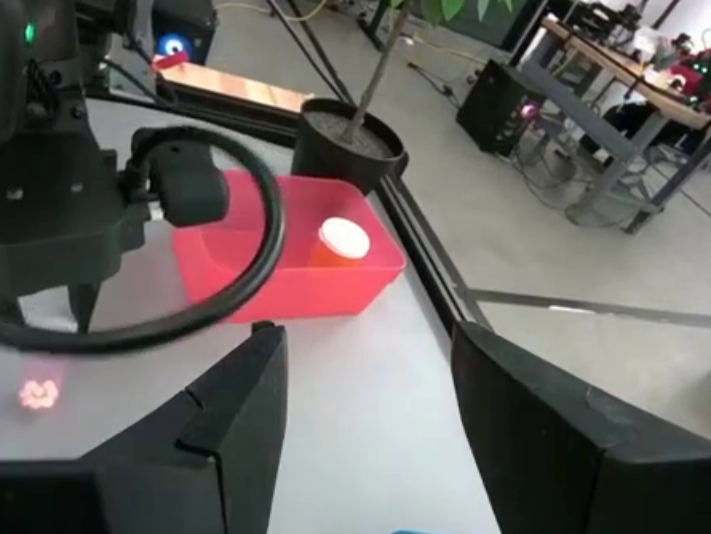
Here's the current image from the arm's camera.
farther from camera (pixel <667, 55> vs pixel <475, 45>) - Pixel <475, 45>.
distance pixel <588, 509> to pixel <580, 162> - 12.0 ft.
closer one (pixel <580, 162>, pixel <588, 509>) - Pixel <588, 509>.
